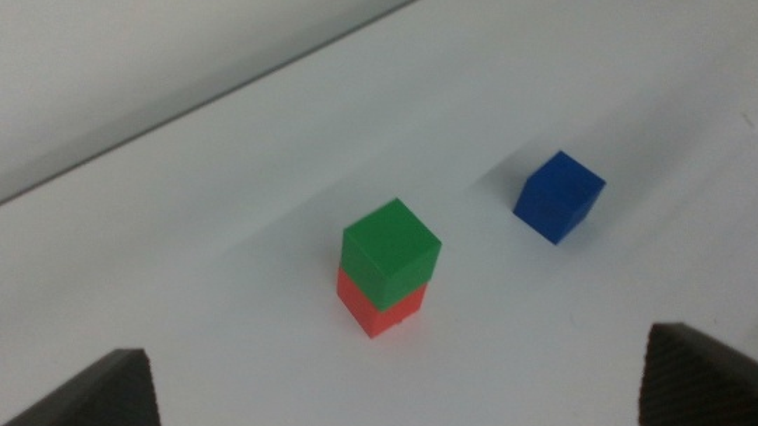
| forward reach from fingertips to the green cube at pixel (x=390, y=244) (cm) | 30.5 |
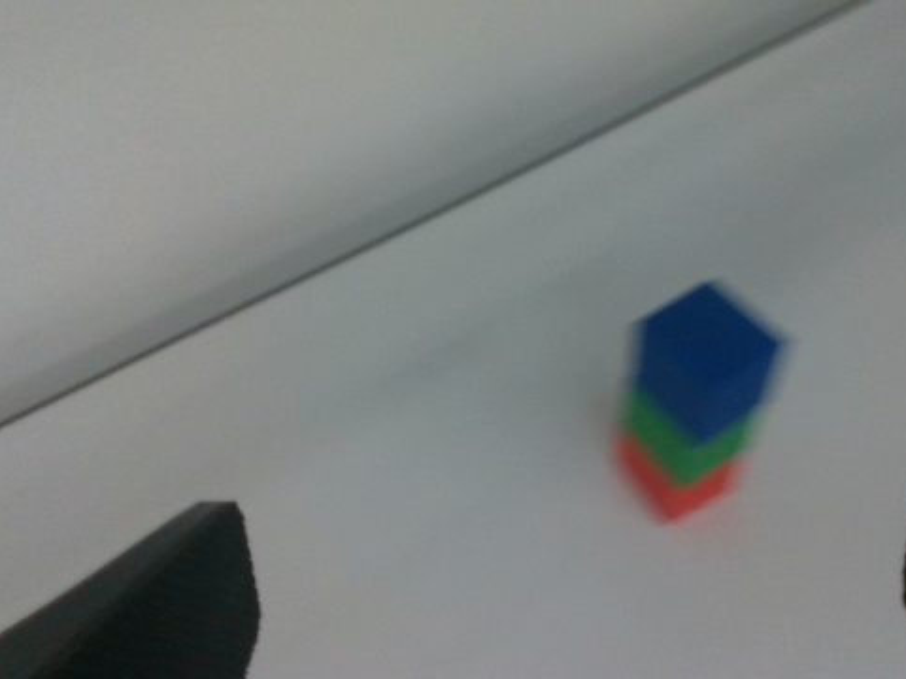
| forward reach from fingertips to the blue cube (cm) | 27.5 |
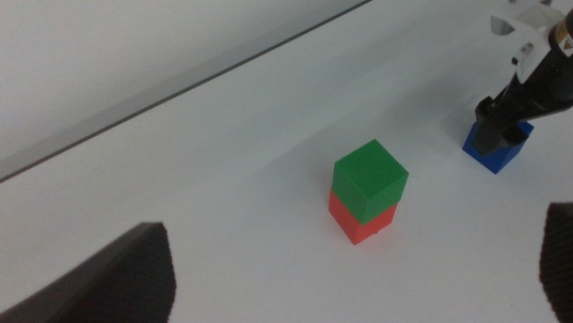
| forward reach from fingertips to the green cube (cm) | 29.6 |
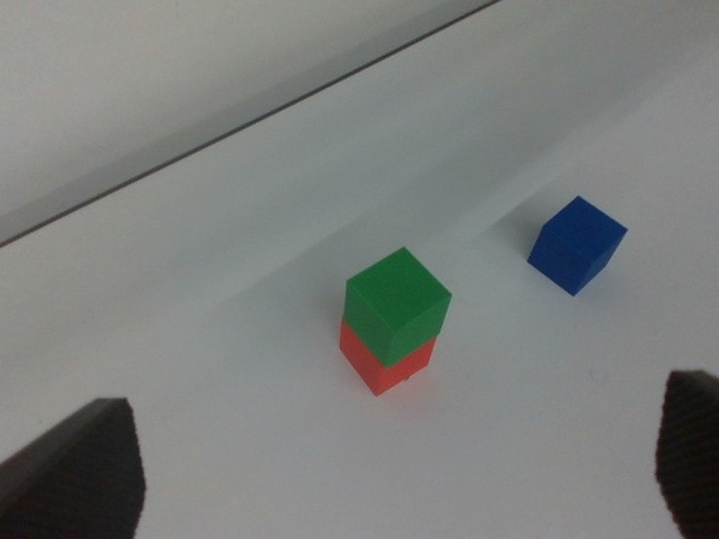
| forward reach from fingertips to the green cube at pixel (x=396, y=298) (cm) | 30.1 |
